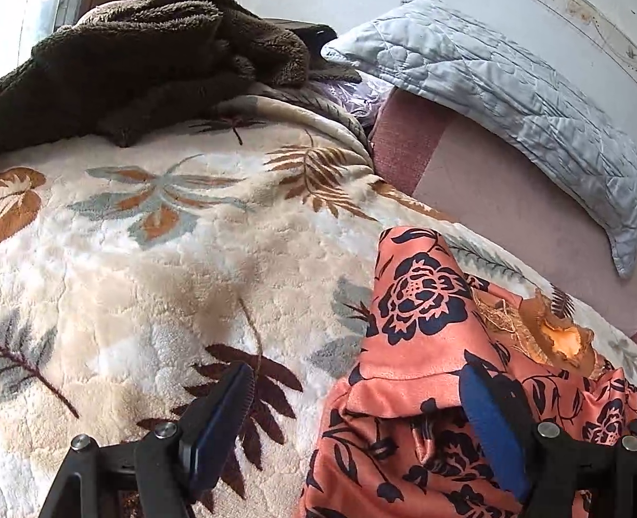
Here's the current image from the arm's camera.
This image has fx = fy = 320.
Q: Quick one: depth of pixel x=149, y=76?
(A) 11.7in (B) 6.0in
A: A
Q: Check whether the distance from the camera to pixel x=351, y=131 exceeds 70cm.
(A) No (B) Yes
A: A
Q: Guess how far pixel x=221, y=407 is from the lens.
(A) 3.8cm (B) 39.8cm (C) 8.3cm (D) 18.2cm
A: C
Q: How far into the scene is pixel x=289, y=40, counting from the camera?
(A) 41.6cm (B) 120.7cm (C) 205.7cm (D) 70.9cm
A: A
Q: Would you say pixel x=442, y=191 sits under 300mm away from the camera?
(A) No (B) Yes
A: A
